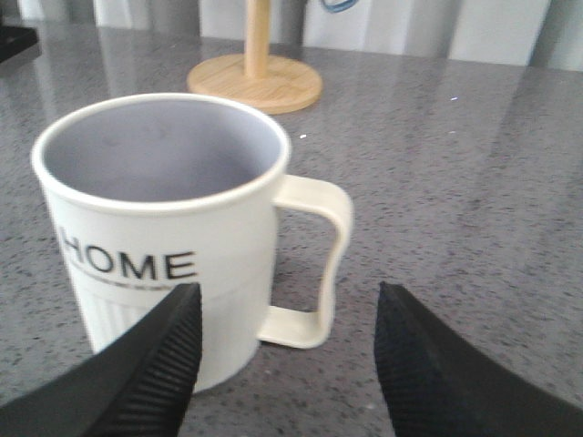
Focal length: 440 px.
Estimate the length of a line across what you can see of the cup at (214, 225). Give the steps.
True size ≈ 9.5 cm
Endpoints: (68, 273), (336, 185)
Size in the image = sqrt((336 - 68)^2 + (273 - 185)^2) = 282 px
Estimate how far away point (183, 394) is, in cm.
10.0
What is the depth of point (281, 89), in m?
0.42
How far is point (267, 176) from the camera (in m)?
0.14
